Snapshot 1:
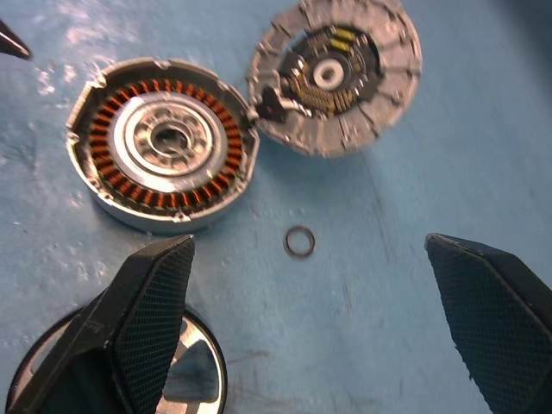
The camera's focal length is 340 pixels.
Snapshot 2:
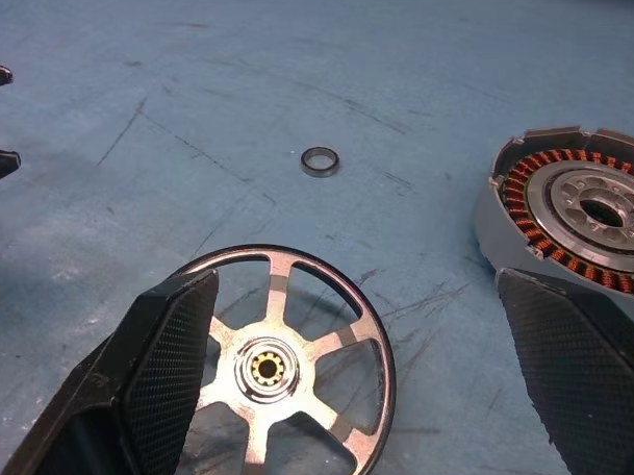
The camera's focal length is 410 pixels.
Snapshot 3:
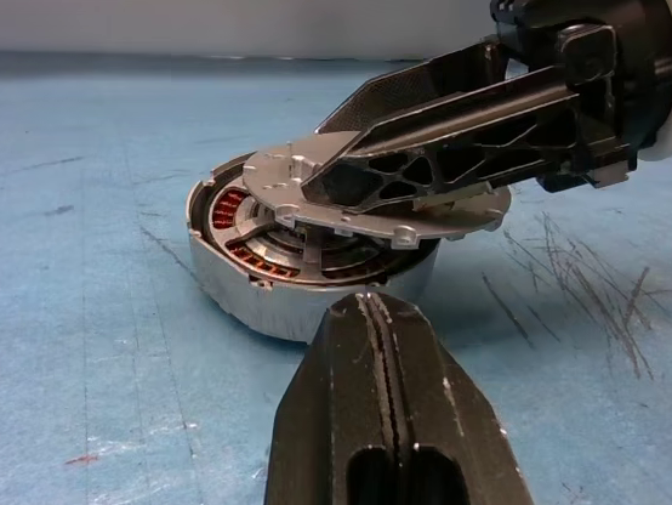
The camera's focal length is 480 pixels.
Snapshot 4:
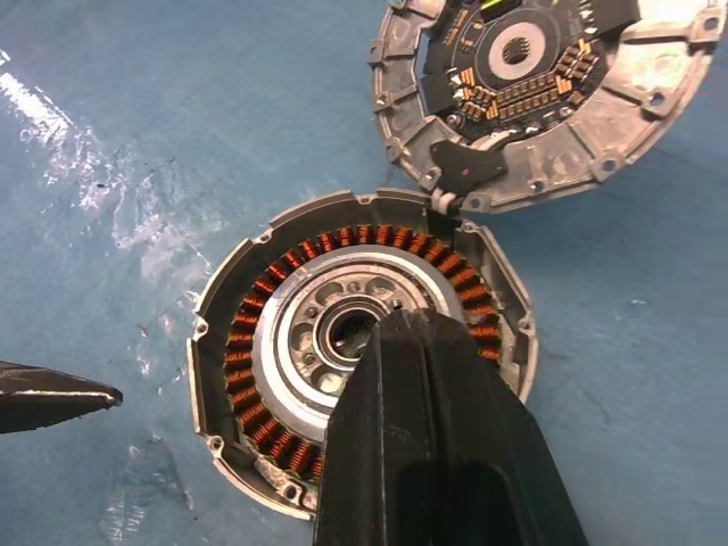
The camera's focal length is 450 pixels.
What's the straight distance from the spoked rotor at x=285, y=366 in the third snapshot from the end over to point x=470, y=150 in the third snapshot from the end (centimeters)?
Approximately 17.0 centimeters.
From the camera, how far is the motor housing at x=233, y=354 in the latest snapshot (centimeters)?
Approximately 13.2 centimeters.
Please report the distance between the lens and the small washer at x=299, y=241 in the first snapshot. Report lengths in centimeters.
Approximately 21.7 centimeters.
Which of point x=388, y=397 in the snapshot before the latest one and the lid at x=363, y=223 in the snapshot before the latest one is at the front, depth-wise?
Point x=388, y=397 in the snapshot before the latest one.
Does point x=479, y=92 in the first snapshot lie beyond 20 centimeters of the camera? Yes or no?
Yes.
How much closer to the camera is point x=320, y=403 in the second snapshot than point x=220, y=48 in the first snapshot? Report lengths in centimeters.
11.6 centimeters.
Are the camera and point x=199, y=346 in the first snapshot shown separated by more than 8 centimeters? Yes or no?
Yes.
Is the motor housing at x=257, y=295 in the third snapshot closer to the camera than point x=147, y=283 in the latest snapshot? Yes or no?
Yes.
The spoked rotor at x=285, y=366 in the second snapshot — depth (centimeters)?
Approximately 13.3 centimeters.
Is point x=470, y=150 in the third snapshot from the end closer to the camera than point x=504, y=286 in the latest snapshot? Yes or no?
No.
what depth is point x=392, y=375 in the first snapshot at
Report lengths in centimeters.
Approximately 20.6 centimeters.
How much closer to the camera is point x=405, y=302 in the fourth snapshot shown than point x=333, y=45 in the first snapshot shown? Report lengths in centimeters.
6.3 centimeters.
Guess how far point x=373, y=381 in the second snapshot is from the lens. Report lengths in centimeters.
Approximately 15.4 centimeters.
